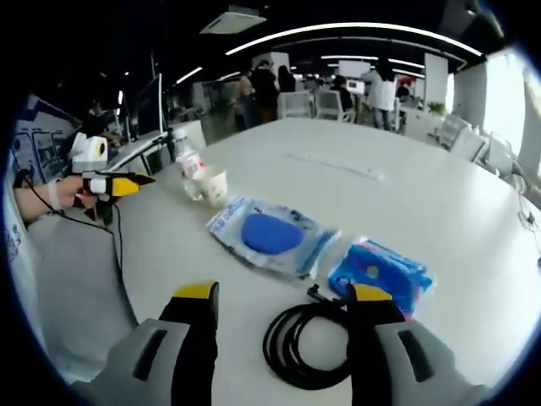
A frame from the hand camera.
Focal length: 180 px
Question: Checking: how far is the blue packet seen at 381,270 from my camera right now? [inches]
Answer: ~7.8 inches.

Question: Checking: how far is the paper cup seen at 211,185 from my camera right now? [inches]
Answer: ~13.0 inches.

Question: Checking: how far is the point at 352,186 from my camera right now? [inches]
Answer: ~15.6 inches.

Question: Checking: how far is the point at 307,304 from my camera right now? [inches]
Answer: ~7.4 inches.

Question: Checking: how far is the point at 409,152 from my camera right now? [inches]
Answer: ~21.8 inches.

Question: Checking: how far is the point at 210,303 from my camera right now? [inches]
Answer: ~3.1 inches.

